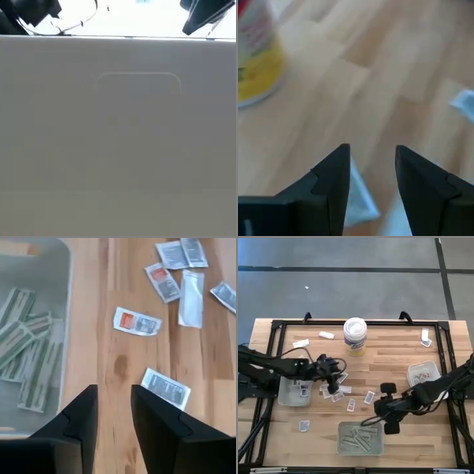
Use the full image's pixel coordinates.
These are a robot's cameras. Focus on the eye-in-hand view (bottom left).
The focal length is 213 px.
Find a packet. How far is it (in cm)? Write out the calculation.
Pixel: (165, 388)
Edges: (144, 374), (187, 400)
Span in the image = sqrt((187 - 144)^2 + (400 - 374)^2) = 50 px
Physical span ≈ 6.4 cm
Distance from the camera = focal length * physical span / span in the image = 213 * 6.4 / 50 = 27.3 cm
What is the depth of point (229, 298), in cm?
31.0
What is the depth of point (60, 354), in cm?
26.7
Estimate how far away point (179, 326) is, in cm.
29.3
